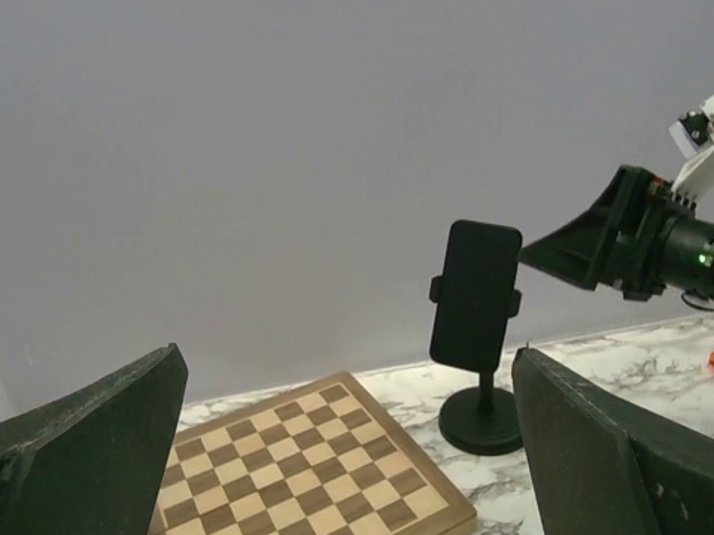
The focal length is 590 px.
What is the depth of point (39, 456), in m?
0.09
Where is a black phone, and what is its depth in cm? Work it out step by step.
Pixel: (476, 297)
Opposite edges: (459, 367), (490, 224)
Span in the image = √((490 - 459)² + (367 - 224)²) = 146 px
True span ≈ 14.4 cm
Depth = focal length × true span / span in the image = 590 × 14.4 / 146 = 58.2 cm
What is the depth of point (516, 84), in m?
0.69
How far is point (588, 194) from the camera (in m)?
0.77
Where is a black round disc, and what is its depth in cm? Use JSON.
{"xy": [479, 432], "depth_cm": 66.8}
